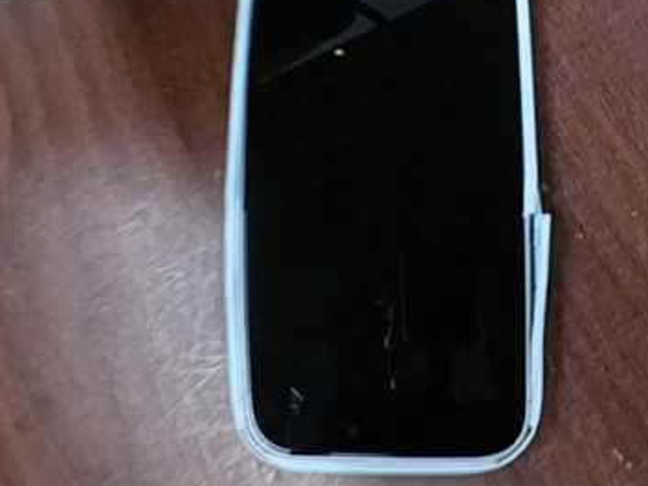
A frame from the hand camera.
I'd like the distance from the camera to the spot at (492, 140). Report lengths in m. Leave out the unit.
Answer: 0.14
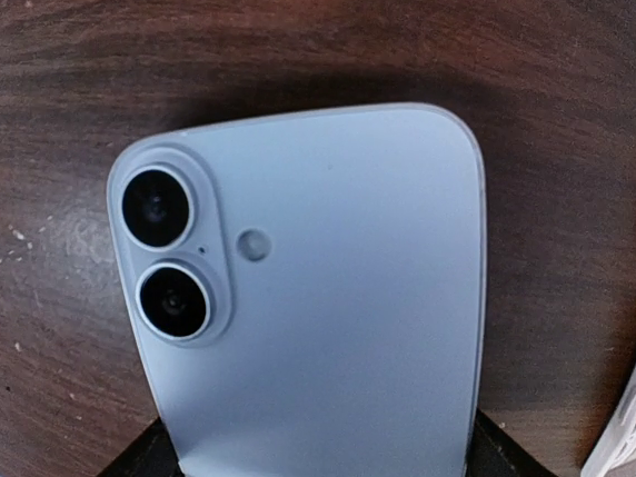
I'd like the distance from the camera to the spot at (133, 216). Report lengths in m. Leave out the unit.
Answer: 0.06
